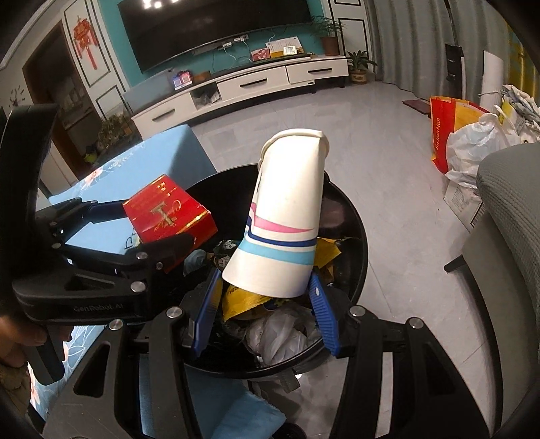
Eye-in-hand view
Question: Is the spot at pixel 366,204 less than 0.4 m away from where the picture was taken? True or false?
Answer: False.

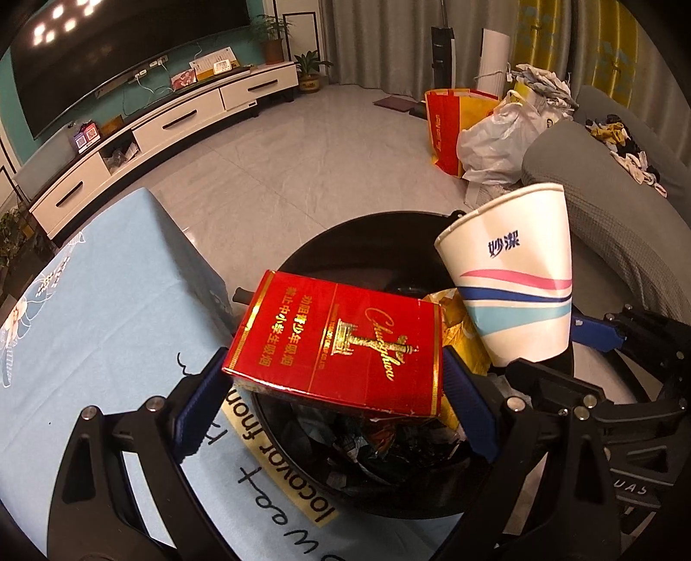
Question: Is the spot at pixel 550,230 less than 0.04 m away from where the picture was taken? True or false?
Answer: False.

